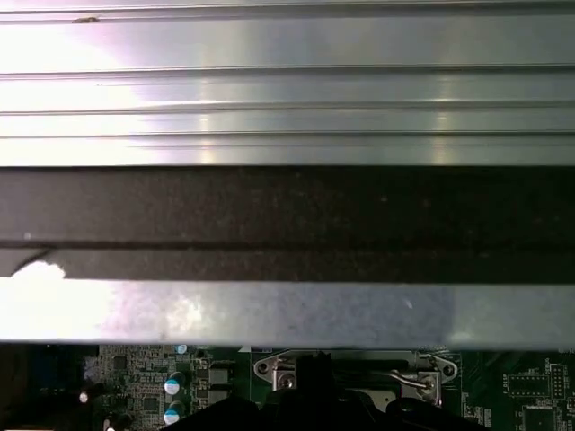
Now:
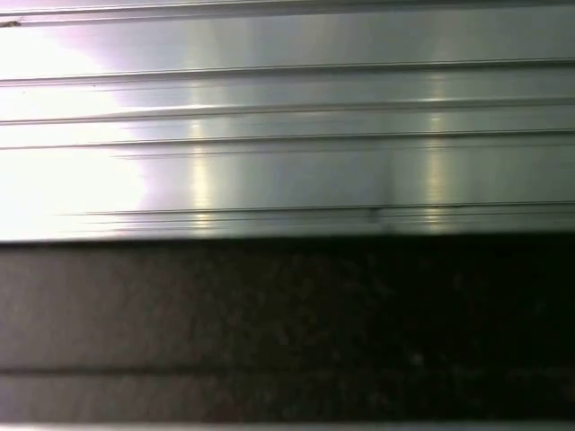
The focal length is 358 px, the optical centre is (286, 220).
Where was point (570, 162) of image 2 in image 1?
out of view
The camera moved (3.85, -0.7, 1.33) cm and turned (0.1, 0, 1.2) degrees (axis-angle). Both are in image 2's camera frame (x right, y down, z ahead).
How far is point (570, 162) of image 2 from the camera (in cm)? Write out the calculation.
Match in image 1: out of view, so can't triangulate
Depth ≈ 21.0 cm
